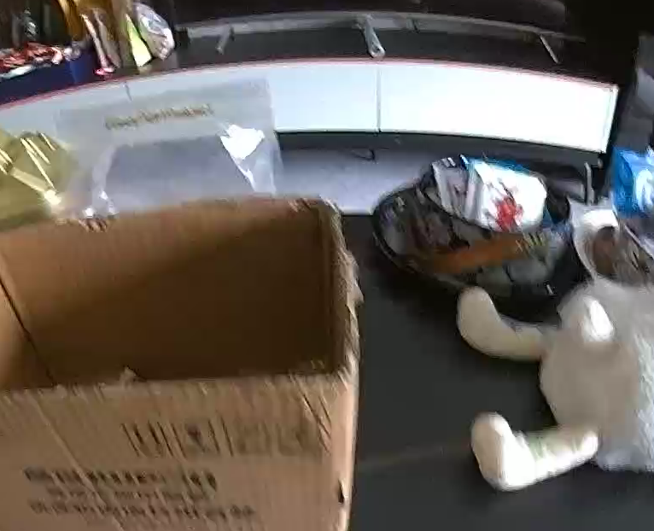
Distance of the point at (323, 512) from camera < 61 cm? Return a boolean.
True

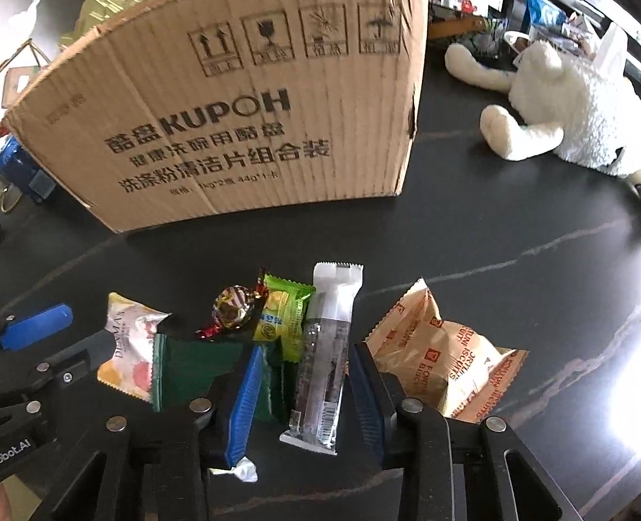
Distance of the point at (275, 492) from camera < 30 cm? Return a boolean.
True

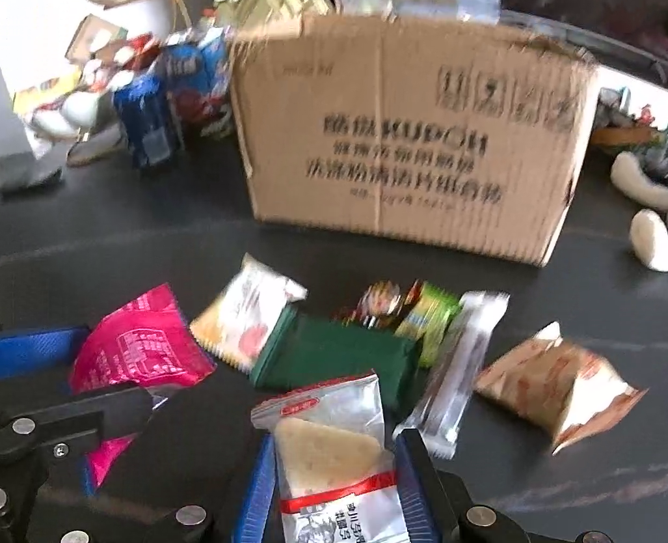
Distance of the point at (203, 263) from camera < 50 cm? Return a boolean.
True

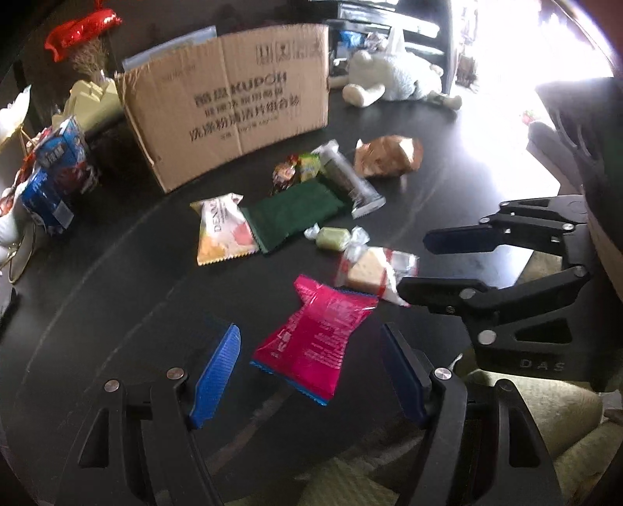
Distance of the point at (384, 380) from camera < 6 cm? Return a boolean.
False

